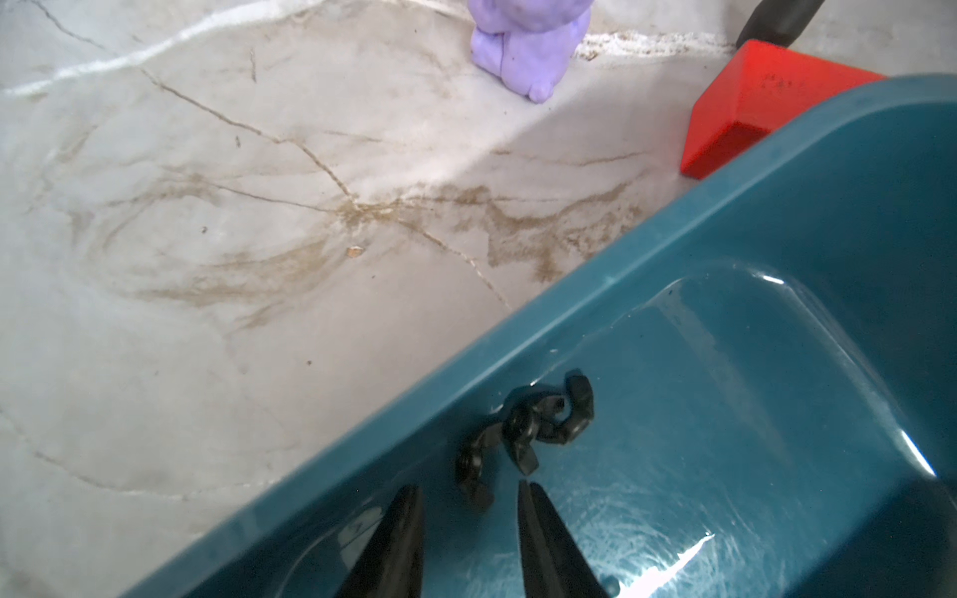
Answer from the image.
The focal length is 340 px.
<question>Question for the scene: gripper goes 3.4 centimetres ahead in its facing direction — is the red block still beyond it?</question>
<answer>Yes</answer>
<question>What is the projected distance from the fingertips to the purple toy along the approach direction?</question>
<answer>6.9 centimetres</answer>
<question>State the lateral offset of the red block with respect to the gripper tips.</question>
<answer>8.8 centimetres to the right</answer>
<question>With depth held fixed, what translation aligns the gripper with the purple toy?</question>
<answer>1.8 centimetres to the right / 11.3 centimetres up</answer>
